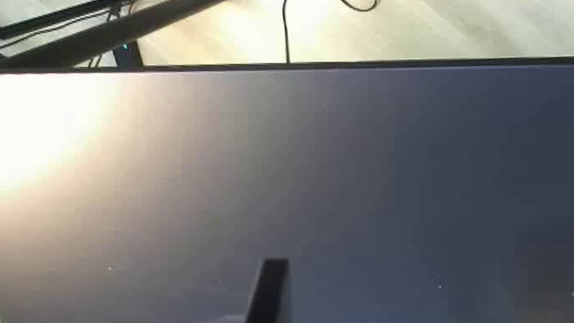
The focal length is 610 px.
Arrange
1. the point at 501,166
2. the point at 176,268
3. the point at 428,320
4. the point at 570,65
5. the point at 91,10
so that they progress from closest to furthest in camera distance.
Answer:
the point at 570,65
the point at 501,166
the point at 428,320
the point at 176,268
the point at 91,10

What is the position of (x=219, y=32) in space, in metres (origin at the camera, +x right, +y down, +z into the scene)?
(-0.147, -0.283, 1.406)

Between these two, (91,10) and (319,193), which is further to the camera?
(91,10)

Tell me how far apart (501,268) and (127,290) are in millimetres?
424

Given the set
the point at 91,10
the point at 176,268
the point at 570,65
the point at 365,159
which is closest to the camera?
the point at 570,65

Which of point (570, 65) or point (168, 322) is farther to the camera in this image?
point (168, 322)

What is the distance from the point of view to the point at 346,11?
4.194 ft

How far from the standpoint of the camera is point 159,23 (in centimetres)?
112.3

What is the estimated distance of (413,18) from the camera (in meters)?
1.234

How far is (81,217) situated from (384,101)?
14.75 inches

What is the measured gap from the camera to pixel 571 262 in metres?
0.513

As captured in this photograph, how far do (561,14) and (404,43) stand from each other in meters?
0.304

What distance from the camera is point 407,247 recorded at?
1.855 feet

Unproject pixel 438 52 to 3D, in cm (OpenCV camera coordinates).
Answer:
(31.0, -22.0, 124.0)

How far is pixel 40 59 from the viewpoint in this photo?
88.1cm

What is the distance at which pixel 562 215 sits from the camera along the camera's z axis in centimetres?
49.9

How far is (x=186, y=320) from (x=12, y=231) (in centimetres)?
23.0

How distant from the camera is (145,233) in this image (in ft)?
2.206

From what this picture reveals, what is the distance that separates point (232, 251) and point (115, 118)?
176 millimetres

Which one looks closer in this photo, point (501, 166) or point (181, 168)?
point (501, 166)

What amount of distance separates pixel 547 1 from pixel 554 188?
76.3cm

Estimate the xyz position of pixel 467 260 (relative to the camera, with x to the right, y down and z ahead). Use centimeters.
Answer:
(16.8, 9.2, 54.8)

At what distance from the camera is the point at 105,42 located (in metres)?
0.993
